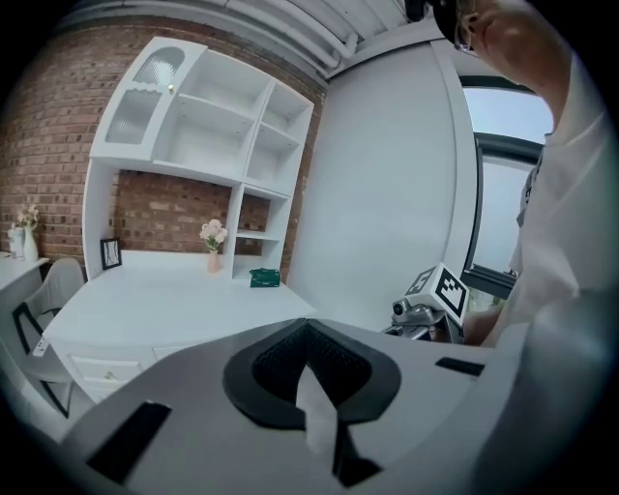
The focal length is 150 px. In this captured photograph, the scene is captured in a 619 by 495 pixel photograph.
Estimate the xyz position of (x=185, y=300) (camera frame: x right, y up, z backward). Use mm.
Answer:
(-479, -205, -455)

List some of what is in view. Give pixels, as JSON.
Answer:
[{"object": "cabinet door", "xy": [145, 91]}]

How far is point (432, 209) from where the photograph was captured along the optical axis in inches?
22.12

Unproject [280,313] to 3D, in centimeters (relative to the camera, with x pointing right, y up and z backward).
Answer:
(-11.2, -26.8, -55.8)

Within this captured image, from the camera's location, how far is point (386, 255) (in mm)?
732

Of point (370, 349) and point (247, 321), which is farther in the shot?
point (247, 321)

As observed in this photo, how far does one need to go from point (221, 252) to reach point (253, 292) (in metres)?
0.387

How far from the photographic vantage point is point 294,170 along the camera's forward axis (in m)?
0.791

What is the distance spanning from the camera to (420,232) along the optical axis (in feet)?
1.998

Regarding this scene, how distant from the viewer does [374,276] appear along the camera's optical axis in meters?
0.774

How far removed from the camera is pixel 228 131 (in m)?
0.654

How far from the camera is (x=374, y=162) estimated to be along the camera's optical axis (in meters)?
0.774

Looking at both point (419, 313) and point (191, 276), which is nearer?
point (419, 313)

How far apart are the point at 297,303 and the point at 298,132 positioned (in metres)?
0.998

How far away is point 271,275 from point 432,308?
70.3cm

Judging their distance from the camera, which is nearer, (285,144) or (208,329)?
(208,329)

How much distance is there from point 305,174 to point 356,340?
51.46 inches

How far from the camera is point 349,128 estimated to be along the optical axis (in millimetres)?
888
